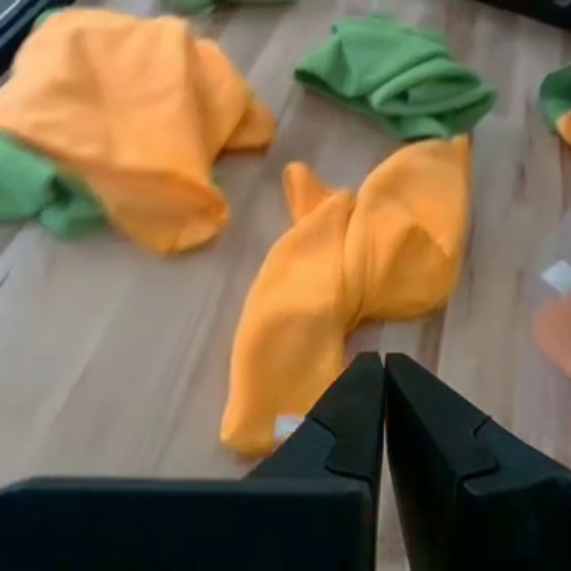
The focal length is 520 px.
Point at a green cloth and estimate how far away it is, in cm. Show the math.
Position in the image: (384, 68)
Opposite edges: (330, 38), (479, 119)
Span in pixels = √((479 - 330)² + (119 - 38)²) = 170 px
Physical span ≈ 15.8 cm
Distance from the camera = focal length × physical span / span in pixels = 520 × 15.8 / 170 = 48.3 cm
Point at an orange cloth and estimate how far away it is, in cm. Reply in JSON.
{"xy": [122, 97], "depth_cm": 38.7}
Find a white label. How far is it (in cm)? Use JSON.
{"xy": [560, 276], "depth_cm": 37.8}
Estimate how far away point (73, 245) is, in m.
0.363
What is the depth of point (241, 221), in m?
0.399
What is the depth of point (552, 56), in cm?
59.6
